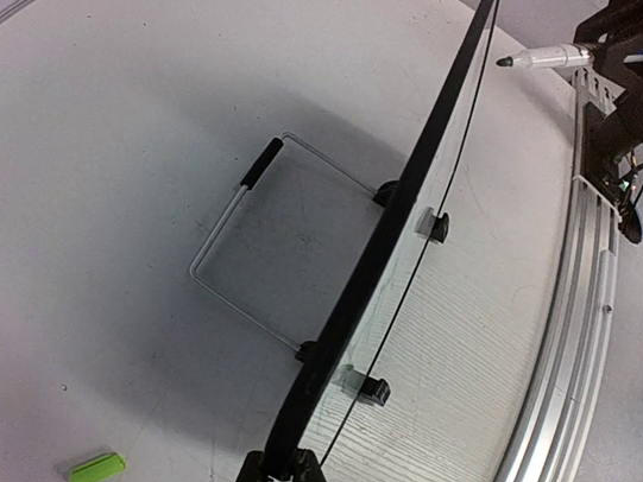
To slip past the ribbed aluminium rail seen at [574, 337] without contact, should the gripper travel along the right or left part of the frame?
left
To place a caption next to the ribbed aluminium rail seen at [574, 337] inside the gap between the ribbed aluminium rail seen at [574, 337] and the gripper, should it sit to the left or right of the ribbed aluminium rail seen at [574, 337]?
left
